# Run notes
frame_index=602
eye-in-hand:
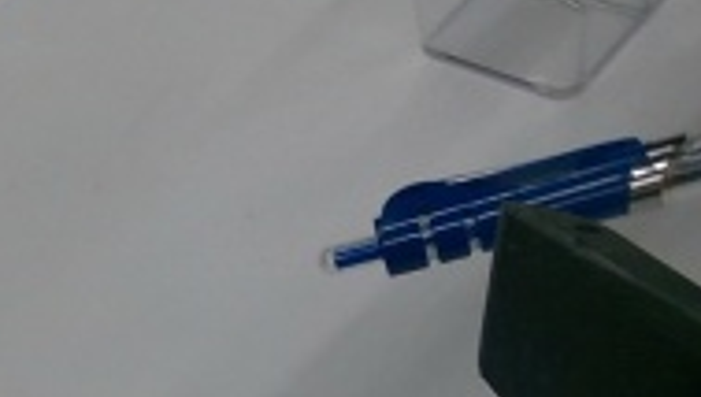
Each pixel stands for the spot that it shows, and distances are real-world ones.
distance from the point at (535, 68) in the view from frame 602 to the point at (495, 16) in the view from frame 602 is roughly 2.3cm
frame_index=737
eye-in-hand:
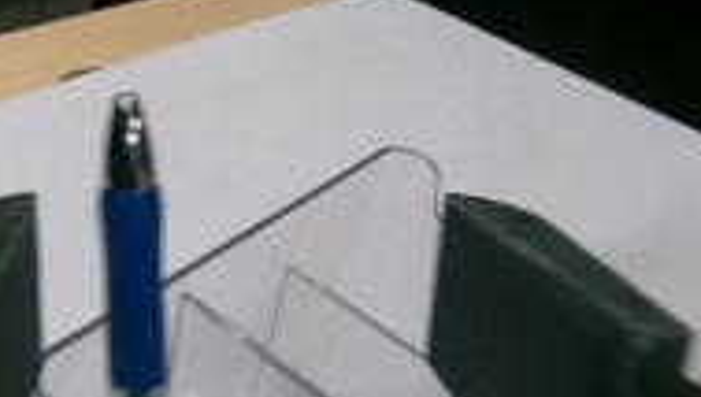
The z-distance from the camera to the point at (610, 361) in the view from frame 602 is 9.0cm.
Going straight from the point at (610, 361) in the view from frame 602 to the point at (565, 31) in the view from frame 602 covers 22.2cm.
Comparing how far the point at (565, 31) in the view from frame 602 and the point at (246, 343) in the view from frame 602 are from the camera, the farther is the point at (565, 31) in the view from frame 602.
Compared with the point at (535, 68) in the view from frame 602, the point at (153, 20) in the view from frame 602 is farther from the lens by 6.4cm.
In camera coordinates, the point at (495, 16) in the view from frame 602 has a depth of 29.3cm.
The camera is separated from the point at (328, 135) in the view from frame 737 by 42.4cm.
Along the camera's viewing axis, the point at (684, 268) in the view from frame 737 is 40.3cm out.
